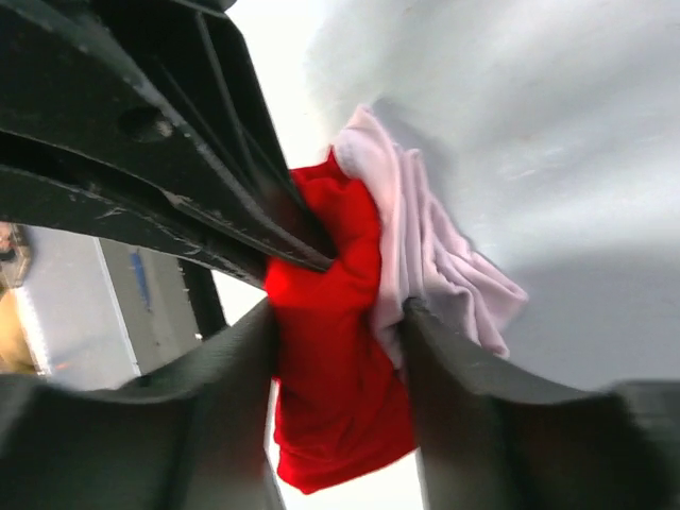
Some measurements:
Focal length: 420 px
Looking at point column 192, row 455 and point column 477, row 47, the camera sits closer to point column 192, row 455.
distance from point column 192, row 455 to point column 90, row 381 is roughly 49.5cm
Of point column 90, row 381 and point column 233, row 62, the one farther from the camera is point column 90, row 381.
